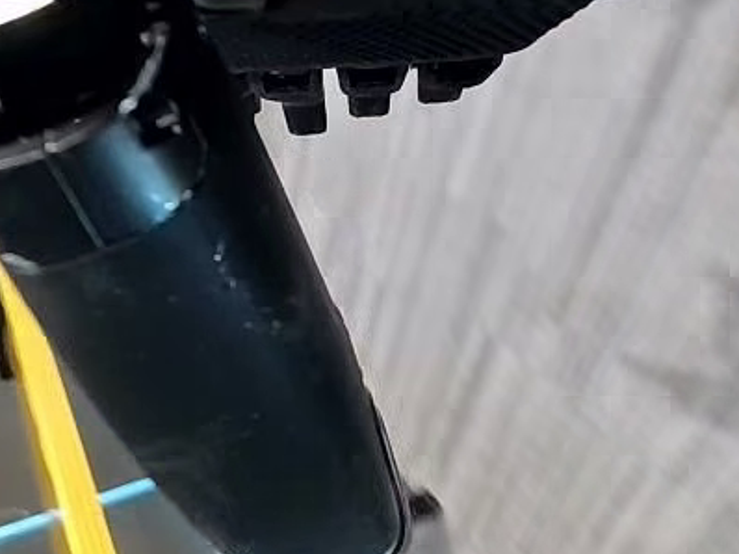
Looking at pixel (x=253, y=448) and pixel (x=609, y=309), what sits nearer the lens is pixel (x=253, y=448).
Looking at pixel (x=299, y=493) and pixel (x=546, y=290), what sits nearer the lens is pixel (x=299, y=493).
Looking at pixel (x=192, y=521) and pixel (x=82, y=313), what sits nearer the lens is pixel (x=82, y=313).
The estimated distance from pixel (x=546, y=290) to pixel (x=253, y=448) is 78.5 cm.
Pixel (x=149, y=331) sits 6.7 cm from the camera.
